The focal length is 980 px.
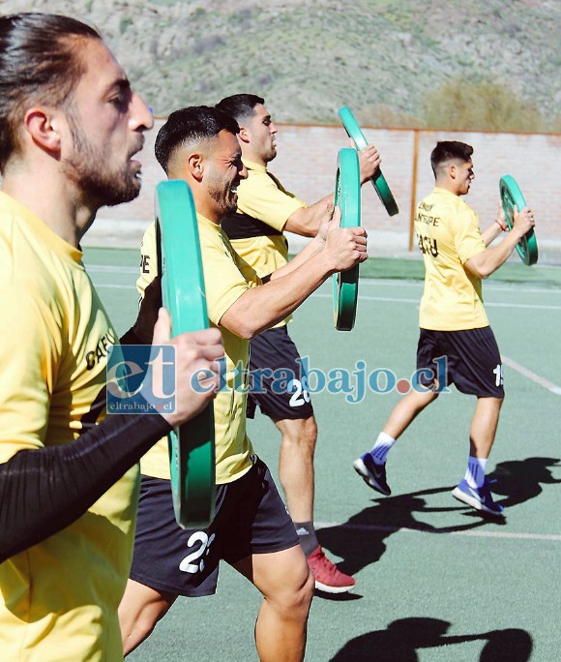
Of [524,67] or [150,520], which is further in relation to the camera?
[524,67]

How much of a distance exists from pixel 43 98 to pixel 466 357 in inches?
192

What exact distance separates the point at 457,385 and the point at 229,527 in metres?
3.44

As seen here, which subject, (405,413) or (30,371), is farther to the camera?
(405,413)

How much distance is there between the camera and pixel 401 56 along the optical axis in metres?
50.0

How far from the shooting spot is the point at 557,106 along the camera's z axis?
49.4 m

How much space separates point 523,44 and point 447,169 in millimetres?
50011

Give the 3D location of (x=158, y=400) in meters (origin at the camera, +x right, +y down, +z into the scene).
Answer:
(-0.22, 0.12, 1.76)

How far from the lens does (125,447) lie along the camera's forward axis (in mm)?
1693

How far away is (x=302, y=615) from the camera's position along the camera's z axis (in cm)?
333

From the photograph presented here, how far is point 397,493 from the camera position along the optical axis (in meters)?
6.19

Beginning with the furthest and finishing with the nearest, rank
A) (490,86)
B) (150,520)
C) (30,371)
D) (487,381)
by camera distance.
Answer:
(490,86) > (487,381) > (150,520) > (30,371)

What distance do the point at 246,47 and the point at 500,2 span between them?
53.8ft

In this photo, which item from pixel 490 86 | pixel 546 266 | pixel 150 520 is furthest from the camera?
pixel 490 86

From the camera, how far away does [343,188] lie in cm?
349

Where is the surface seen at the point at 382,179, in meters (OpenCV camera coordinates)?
(0.54, -0.81, 5.23)

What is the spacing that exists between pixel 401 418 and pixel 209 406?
4736 millimetres

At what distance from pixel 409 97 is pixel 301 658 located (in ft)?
149

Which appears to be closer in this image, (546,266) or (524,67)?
(546,266)

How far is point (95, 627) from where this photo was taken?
1.88 m

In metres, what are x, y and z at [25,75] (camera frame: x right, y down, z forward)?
(-0.47, -0.47, 1.79)

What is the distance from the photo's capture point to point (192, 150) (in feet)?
11.5

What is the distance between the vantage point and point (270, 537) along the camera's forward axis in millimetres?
3334
